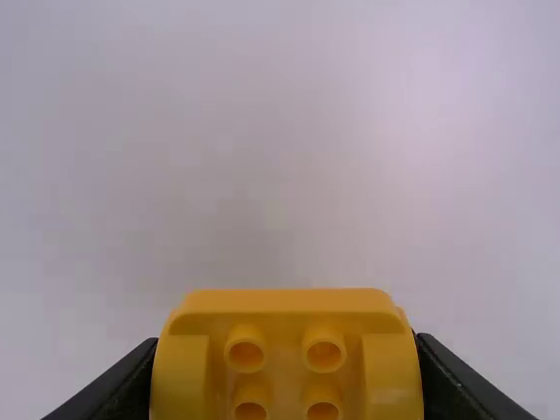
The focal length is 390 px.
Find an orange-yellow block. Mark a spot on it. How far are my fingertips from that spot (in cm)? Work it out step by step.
Where the fingertips would meet: at (290, 357), depth ≈ 9.5 cm
Orange-yellow block: at (265, 369), depth ≈ 7.3 cm
Forward = object depth - fingertip depth = 7.3 - 9.5 = -2.2 cm
Right of the fingertips ≈ -0.5 cm
Down from the fingertips ≈ -0.5 cm
Straight-line distance = √(forward² + right² + down²) = √((-2.2)² + (-0.5)² + (-0.5)²) = 2.3 cm
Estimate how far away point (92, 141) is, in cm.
21.8
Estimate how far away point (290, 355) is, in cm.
8.6
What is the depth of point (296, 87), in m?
0.196
